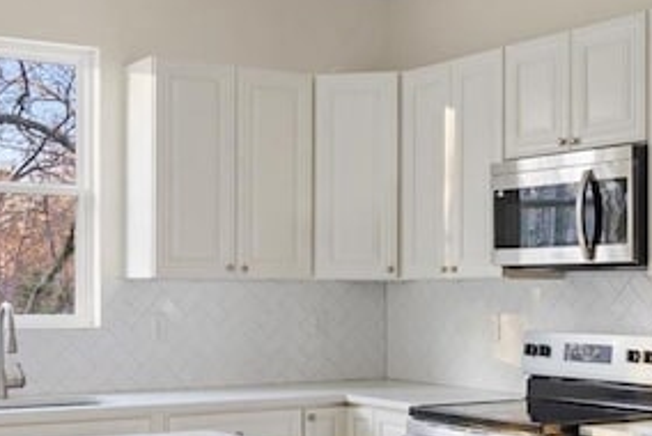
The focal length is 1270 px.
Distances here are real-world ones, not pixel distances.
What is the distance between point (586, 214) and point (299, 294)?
181cm

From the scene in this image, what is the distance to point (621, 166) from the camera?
4263 mm

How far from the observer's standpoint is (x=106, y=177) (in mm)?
5311

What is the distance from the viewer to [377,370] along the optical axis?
19.7ft

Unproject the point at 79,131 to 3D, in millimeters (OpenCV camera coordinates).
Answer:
(-1033, -358, 5383)

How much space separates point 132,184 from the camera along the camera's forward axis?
5.31 m

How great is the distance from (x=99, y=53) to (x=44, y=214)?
0.70 metres

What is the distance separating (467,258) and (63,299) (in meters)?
1.69

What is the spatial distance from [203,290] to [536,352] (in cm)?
151

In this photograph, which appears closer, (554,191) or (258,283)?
(554,191)

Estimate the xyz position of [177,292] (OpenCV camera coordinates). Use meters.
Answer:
(-0.64, 0.32, 5.48)

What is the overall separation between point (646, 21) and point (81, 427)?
2433 mm

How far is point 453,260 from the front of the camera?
513cm

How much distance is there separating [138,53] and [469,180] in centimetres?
151

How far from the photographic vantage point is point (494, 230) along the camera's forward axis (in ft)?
15.8

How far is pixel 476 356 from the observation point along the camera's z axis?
5.41 meters

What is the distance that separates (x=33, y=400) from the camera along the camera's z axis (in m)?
5.04

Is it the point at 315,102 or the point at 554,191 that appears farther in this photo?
the point at 315,102

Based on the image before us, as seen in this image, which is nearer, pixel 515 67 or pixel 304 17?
pixel 515 67

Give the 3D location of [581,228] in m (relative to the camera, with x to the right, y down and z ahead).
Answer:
(0.88, 0.04, 4.34)

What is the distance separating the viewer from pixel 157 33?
5.48 meters
